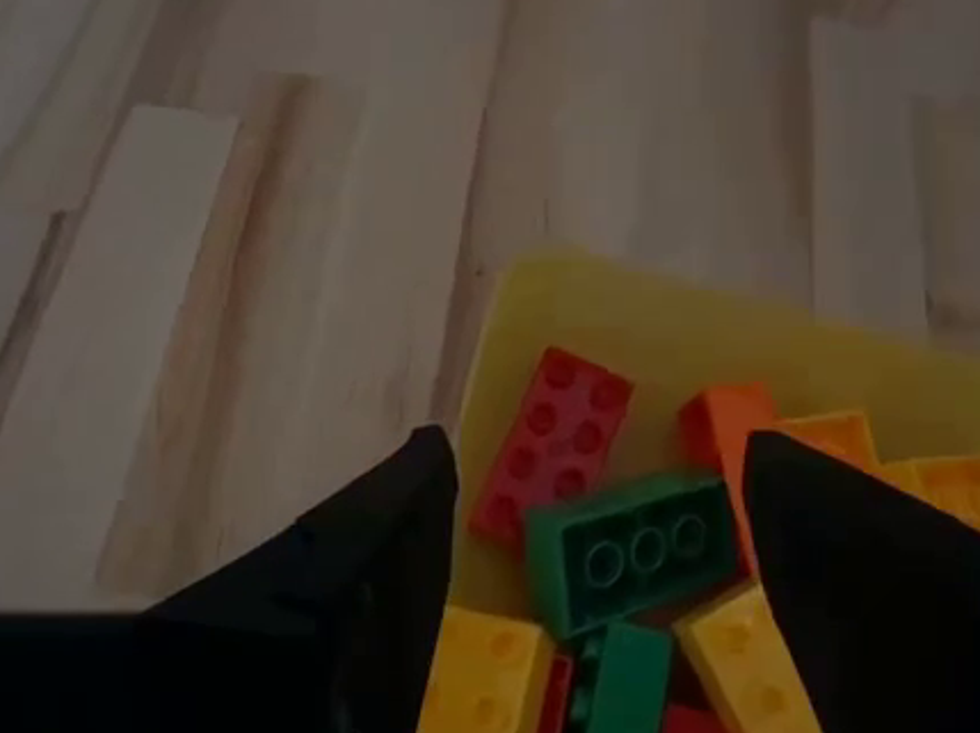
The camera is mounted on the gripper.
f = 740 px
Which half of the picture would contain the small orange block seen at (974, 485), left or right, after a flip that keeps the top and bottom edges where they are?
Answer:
Left.
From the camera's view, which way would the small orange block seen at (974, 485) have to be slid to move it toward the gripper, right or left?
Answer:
Left.
